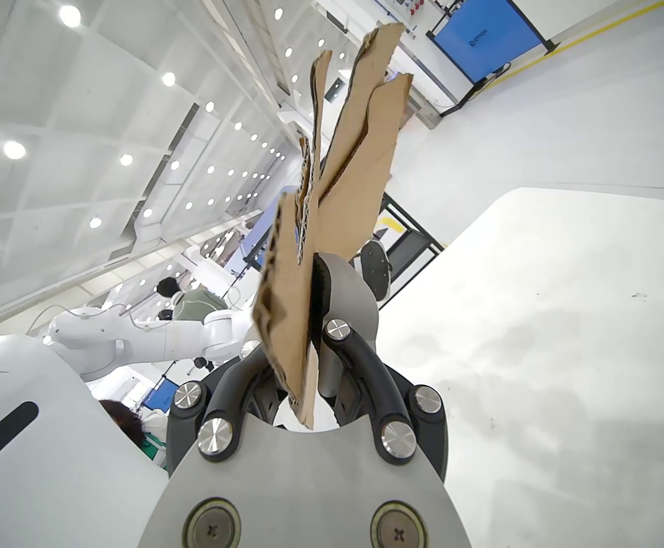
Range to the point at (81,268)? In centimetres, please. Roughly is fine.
385

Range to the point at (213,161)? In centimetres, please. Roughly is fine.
497

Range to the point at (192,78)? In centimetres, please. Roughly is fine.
342

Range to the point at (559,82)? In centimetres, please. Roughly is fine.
180

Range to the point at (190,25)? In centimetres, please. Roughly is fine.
287

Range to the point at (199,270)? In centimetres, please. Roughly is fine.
524

